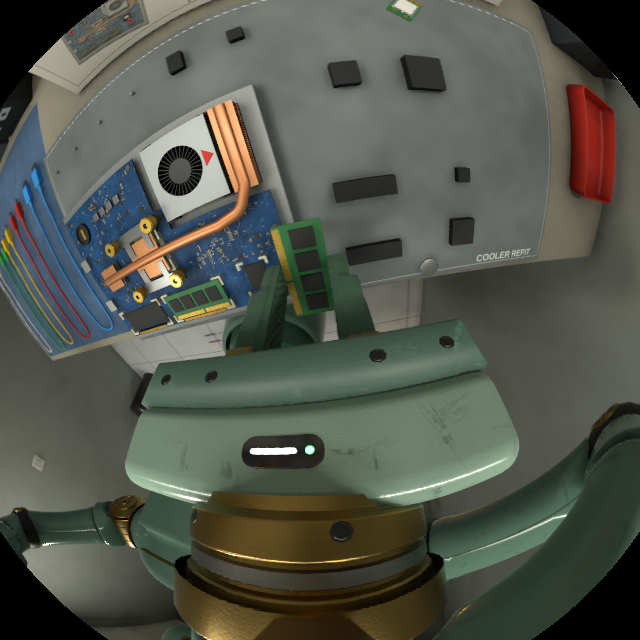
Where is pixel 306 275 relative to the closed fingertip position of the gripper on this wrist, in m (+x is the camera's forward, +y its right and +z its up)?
(-0.001, 0.000, -0.002)

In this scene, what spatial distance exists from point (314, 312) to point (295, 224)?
67 mm

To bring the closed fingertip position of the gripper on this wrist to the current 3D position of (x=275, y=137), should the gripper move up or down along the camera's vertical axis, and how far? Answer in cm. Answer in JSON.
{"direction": "up", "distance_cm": 10.3}

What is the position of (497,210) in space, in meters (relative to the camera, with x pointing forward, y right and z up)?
(0.165, 0.177, 0.109)

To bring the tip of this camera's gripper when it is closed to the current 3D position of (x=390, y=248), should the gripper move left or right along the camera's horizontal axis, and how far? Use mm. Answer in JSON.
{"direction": "right", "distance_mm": 70}

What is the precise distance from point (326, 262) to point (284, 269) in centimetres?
2.7

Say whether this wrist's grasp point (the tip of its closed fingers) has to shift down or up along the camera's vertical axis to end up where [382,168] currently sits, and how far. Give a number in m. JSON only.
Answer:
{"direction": "up", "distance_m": 0.087}

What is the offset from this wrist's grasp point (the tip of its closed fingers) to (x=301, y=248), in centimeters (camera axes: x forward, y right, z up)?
(-1.4, -0.3, 1.2)

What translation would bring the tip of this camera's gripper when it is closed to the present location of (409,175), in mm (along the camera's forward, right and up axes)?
(3, 81, 86)

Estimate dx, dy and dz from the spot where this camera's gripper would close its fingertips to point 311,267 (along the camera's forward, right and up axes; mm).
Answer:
(-5, 3, 2)

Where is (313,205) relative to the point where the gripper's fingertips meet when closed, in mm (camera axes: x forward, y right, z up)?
(20, 3, 60)

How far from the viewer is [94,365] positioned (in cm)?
118.1

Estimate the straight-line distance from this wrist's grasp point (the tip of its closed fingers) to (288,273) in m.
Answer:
0.012

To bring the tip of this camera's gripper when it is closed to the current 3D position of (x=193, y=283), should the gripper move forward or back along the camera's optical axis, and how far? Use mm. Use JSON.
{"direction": "forward", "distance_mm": 43}

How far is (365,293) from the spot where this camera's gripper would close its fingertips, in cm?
109.4

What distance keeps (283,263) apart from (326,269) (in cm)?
2.8

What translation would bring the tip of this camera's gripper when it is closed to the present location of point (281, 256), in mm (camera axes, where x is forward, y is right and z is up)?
(-10, -16, 9)

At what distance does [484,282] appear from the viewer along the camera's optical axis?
1.970ft

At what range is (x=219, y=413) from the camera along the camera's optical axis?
5.5cm

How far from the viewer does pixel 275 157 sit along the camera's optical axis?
13.5 centimetres
